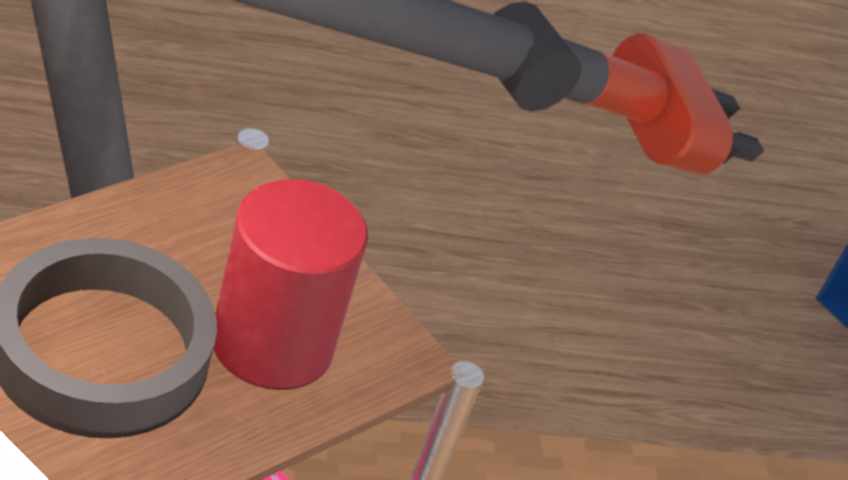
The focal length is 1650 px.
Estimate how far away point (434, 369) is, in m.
0.773
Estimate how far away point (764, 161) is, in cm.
304.6
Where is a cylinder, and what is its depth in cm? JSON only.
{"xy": [288, 283], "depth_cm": 69.3}
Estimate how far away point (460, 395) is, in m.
0.775
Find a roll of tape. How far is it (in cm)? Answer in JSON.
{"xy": [90, 399], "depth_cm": 68.3}
